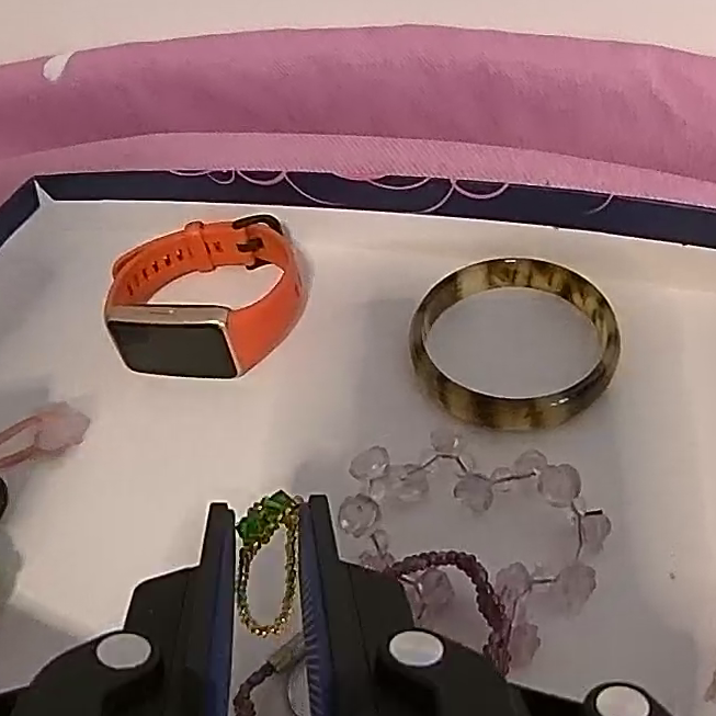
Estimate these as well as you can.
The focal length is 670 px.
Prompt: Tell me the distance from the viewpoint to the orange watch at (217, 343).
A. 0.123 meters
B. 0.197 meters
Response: B

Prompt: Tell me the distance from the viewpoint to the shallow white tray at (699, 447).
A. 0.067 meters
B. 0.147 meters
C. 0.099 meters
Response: B

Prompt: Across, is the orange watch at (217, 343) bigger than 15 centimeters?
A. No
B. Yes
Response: A

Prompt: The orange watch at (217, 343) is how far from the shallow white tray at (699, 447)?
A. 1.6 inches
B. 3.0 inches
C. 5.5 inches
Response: C

